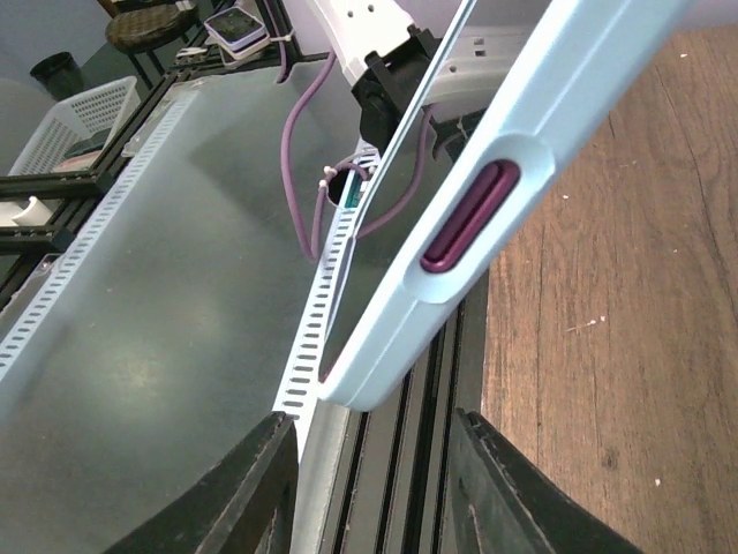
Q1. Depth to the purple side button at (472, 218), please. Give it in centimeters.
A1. 5.9 centimeters.

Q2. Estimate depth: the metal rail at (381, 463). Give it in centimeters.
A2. 33.7 centimeters.

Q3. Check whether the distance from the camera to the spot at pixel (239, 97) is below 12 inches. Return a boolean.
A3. False

